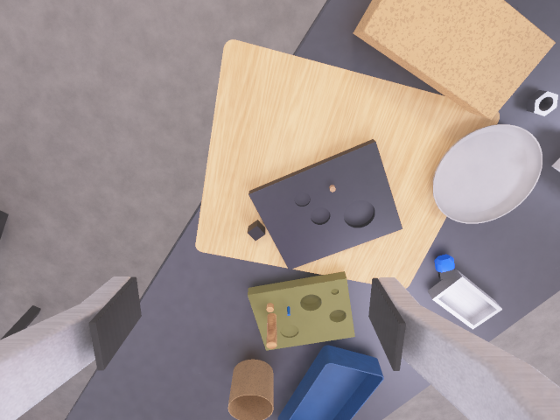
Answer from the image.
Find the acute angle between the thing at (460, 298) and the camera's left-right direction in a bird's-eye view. 39°
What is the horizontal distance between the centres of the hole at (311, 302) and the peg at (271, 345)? 7 centimetres
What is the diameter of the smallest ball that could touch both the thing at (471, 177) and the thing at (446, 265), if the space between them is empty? 6 centimetres
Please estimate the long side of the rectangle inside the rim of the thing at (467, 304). 10 centimetres
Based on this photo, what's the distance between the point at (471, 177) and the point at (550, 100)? 12 centimetres
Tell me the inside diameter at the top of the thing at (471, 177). 14 centimetres
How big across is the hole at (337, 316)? 3 centimetres
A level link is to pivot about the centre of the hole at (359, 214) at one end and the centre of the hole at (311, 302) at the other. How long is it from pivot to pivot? 17 centimetres
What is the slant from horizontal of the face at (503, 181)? 0°
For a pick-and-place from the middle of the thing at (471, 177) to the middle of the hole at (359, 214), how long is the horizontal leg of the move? 17 centimetres
